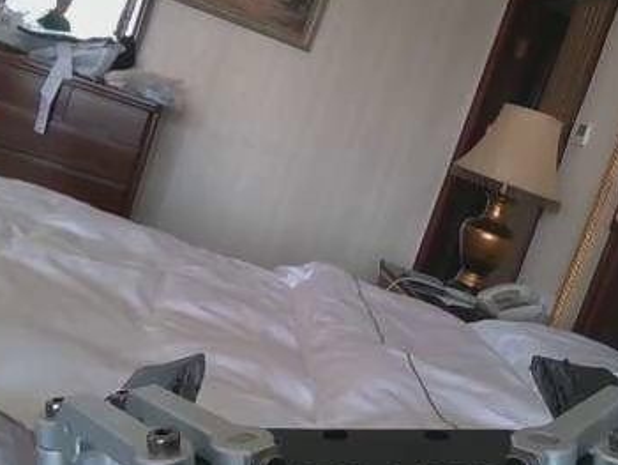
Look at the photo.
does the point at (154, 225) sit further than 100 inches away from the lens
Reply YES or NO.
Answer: YES
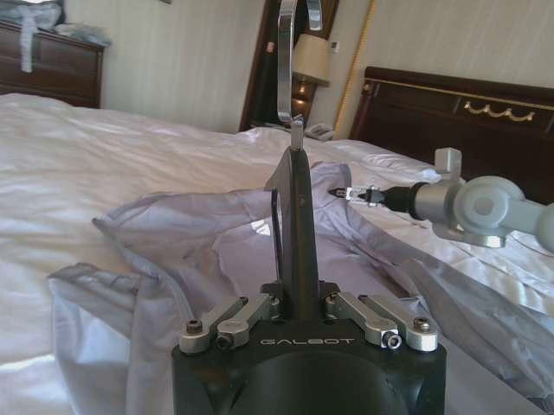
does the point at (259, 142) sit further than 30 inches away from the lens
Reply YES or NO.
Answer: YES
